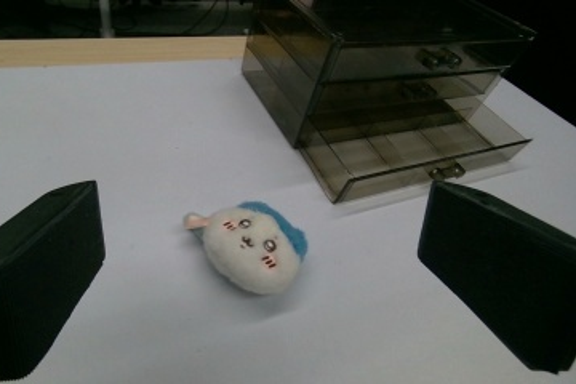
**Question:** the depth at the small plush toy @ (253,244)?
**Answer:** 20.6 cm

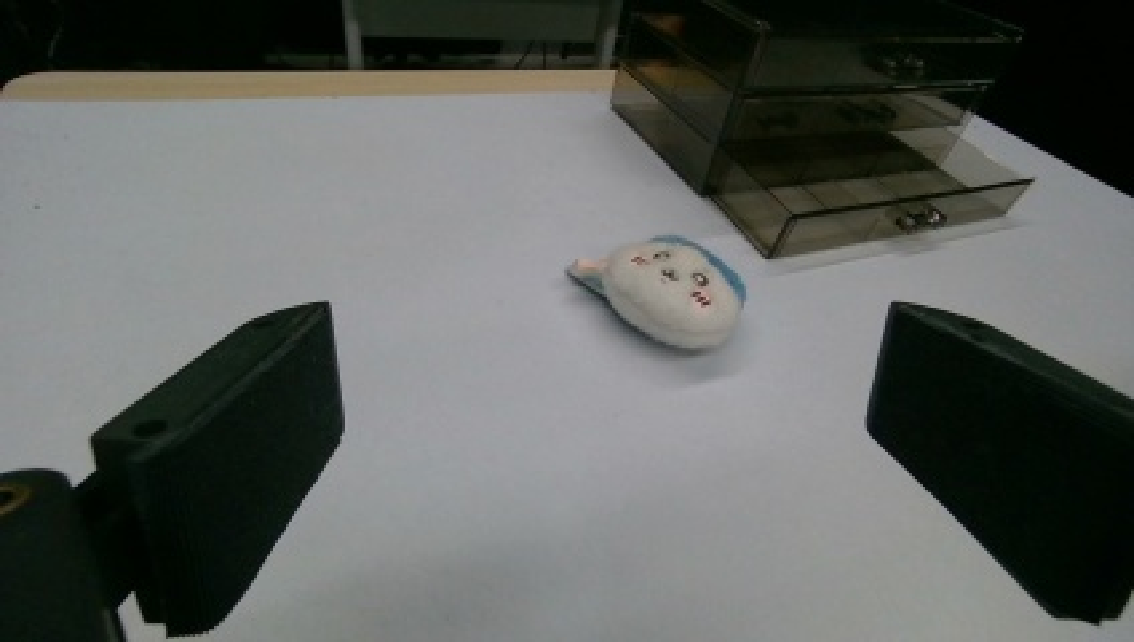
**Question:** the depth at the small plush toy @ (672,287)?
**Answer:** 25.0 cm

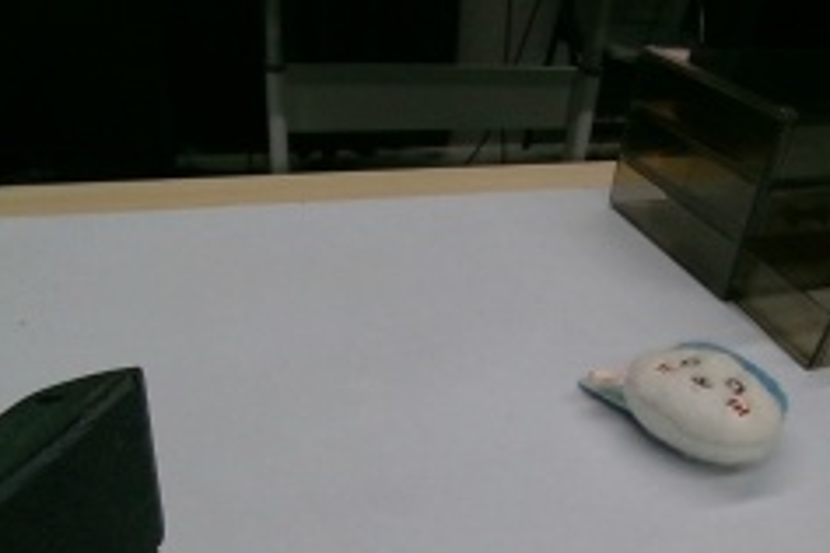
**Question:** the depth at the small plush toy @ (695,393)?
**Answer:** 29.8 cm

